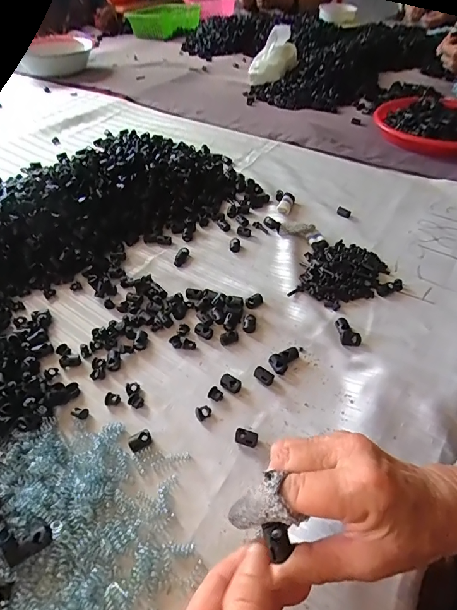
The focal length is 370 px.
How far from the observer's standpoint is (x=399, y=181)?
0.554m

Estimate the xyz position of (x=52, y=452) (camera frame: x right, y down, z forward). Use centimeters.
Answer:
(-14.6, 12.2, 30.8)

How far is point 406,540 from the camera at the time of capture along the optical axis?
0.635ft

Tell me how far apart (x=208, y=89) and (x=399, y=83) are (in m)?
0.446

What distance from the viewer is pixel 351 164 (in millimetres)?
602

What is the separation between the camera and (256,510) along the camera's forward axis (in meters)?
0.212

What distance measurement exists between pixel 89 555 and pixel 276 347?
241mm

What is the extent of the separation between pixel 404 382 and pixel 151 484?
0.789 feet

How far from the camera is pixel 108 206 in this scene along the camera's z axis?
0.516 meters

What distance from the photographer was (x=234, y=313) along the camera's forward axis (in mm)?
421

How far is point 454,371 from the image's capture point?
1.156 feet

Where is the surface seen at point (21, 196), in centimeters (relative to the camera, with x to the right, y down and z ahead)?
(-27.8, -14.5, 49.8)

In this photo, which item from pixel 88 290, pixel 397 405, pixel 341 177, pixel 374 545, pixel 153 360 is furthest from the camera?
pixel 341 177

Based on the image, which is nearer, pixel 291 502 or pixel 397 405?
pixel 291 502

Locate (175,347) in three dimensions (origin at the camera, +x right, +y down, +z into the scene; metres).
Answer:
(-0.057, 0.046, 0.398)

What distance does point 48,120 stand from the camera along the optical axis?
0.820 m

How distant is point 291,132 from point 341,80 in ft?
0.582

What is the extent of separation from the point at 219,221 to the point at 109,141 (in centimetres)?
35.8

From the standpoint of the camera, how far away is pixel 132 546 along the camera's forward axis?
0.269m

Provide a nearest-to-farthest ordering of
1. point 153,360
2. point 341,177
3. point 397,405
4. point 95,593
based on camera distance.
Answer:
point 95,593 → point 397,405 → point 153,360 → point 341,177

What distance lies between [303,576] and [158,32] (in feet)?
5.013

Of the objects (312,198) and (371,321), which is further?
(312,198)
